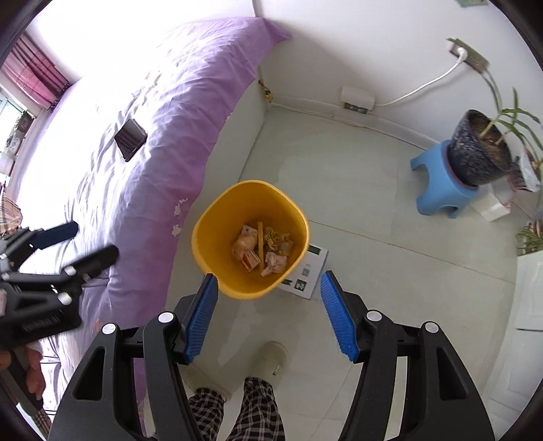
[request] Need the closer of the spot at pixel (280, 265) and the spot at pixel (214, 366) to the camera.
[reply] The spot at pixel (280, 265)
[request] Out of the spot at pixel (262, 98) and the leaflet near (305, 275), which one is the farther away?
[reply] The spot at pixel (262, 98)
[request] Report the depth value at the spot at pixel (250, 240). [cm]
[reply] 58.4 cm
